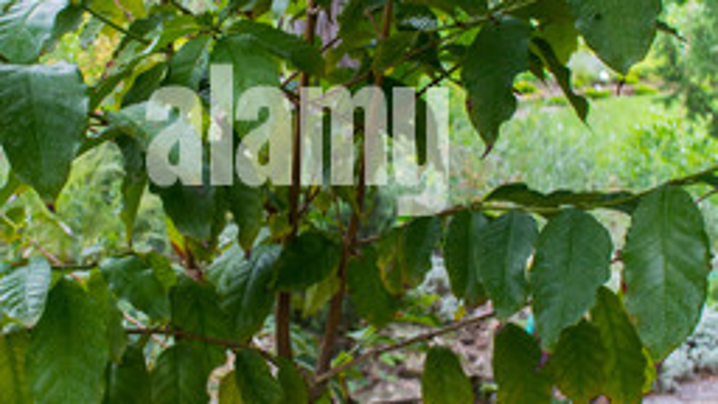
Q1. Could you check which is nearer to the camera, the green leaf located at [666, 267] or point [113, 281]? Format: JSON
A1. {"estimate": "green leaf located at [666, 267]"}

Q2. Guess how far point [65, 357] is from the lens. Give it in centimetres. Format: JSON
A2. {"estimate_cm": 124.4}

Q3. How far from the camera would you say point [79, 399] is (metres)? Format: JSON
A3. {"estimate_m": 1.238}

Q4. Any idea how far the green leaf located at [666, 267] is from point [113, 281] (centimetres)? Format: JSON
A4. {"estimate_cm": 52.2}

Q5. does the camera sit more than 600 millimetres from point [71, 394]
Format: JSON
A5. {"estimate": true}

